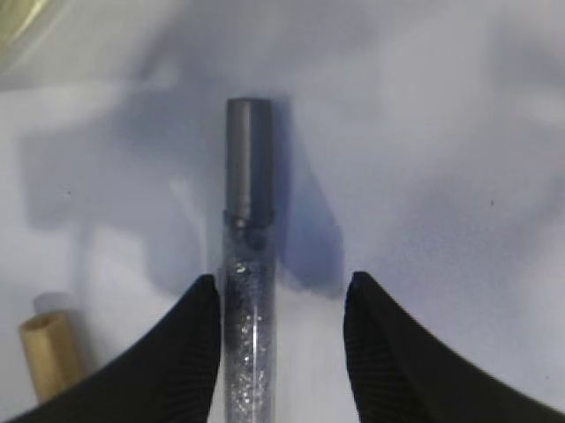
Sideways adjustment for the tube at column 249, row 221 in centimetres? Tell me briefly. Best guess: 0.8 cm to the left.
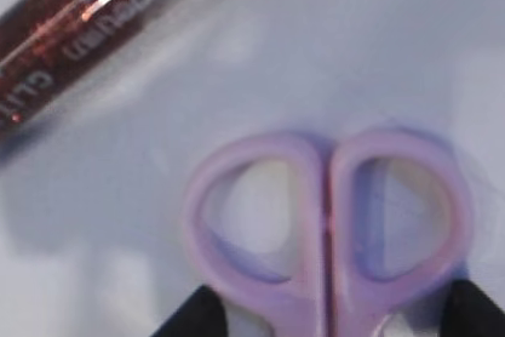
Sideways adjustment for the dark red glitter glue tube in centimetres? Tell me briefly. Best guess: 3.7 cm to the left.
